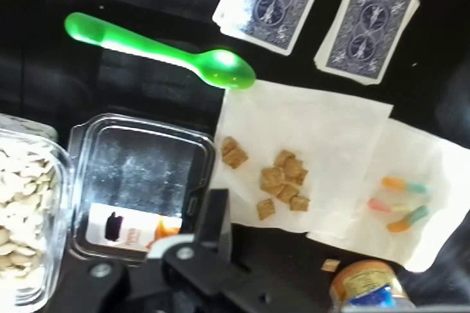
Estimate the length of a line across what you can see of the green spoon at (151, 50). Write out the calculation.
Actual size ≈ 16.1 cm
Edges: (65, 28), (255, 77)
Apparent size = √((255 − 65)² + (77 − 28)²) = 196 px
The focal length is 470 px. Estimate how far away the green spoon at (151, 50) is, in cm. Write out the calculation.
Depth = focal length × actual size ÷ apparent size = 470 × 16.1 ÷ 196 = 38.6 cm
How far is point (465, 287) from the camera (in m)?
0.624
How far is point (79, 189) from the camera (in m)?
0.455
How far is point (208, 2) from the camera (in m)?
0.391
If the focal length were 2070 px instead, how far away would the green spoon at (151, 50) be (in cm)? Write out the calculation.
Depth = focal length × actual size ÷ apparent size = 2070 × 16.1 ÷ 196 = 170.0 cm
